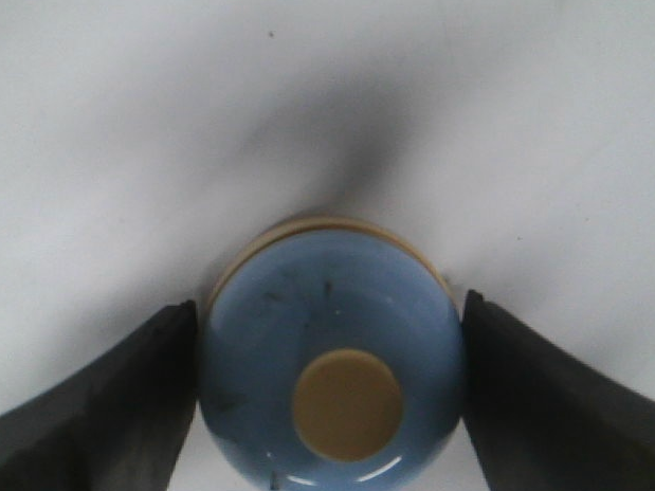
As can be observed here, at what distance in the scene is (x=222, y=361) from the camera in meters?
0.10

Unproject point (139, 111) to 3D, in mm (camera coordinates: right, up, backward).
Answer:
(-46, 33, -126)

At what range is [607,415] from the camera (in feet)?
0.24

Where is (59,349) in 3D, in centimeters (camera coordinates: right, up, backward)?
(-6.5, -2.5, -12.8)

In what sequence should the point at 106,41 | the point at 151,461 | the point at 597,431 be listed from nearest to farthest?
the point at 597,431 → the point at 151,461 → the point at 106,41

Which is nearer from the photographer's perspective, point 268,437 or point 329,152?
point 268,437

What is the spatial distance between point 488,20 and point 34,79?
11.4cm

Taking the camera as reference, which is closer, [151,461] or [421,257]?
[151,461]

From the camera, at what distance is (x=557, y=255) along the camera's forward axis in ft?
0.46

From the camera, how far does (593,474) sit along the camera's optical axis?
7.5 cm

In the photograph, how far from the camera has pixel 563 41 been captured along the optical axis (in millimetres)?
137

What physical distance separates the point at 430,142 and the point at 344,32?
3.6 centimetres

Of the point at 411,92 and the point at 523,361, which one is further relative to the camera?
the point at 411,92

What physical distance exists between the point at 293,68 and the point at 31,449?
99mm

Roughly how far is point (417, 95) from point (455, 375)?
0.232 ft

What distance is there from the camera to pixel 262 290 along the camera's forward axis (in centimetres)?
10.0

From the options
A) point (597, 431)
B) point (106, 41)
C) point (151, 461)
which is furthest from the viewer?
point (106, 41)

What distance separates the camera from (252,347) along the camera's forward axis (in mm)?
97

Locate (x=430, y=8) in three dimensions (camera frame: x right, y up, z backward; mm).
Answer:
(27, 61, -132)

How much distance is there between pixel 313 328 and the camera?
9.6cm

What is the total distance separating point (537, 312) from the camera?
0.14 meters

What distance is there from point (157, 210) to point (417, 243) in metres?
0.07

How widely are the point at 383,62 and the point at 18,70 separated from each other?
0.09 meters
